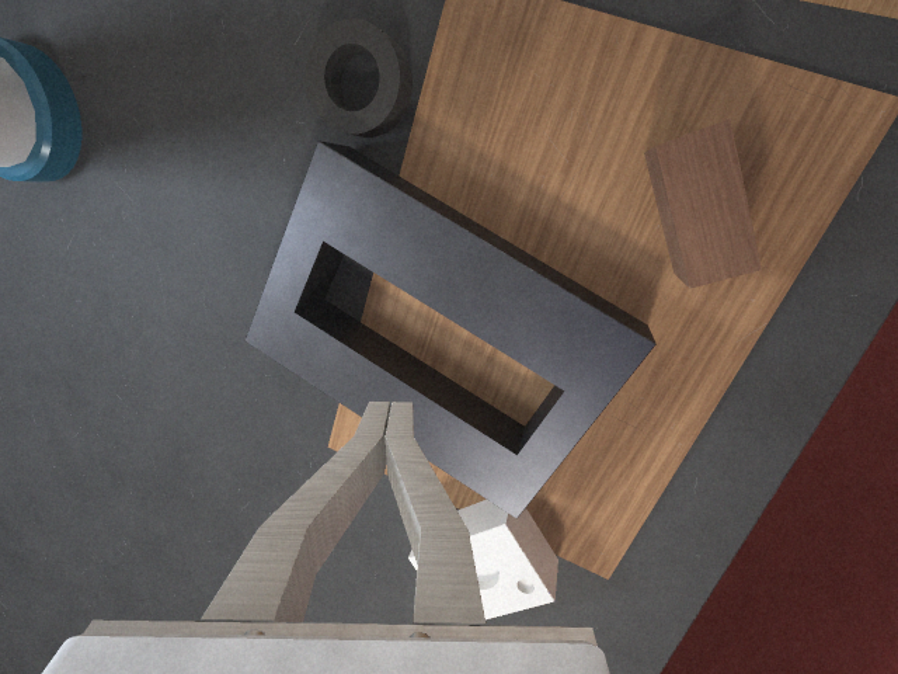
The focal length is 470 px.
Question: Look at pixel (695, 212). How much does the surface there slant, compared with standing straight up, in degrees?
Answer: 90°

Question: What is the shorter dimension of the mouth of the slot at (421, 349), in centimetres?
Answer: 4.8 centimetres

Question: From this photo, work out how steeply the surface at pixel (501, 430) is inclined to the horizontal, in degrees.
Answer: 90°

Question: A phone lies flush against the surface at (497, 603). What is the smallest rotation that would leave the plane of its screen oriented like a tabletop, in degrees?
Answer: 0°

